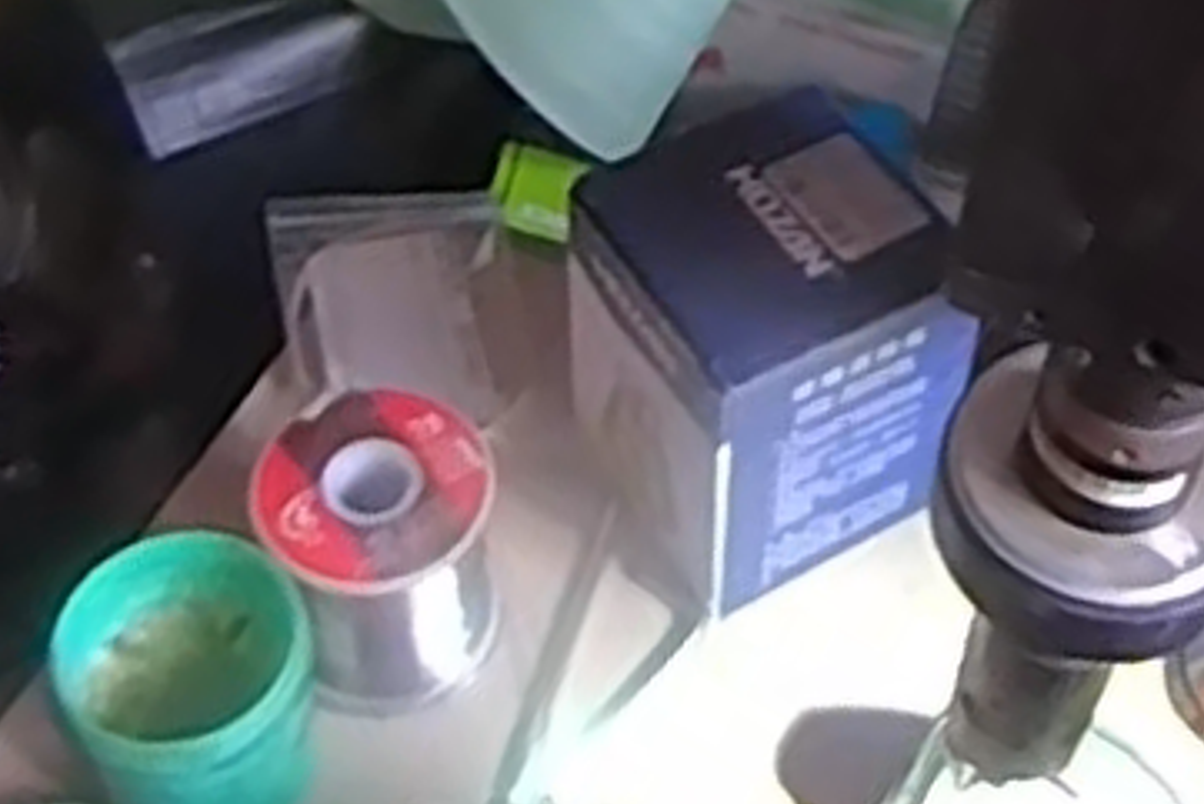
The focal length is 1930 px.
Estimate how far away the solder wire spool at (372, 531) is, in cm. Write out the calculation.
Endpoints: (372, 389), (372, 712)
Actual size ≈ 9.0 cm
Apparent size = 712 - 389 = 323 px
Depth = focal length × actual size / apparent size = 1930 × 9.0 / 323 = 53.8 cm
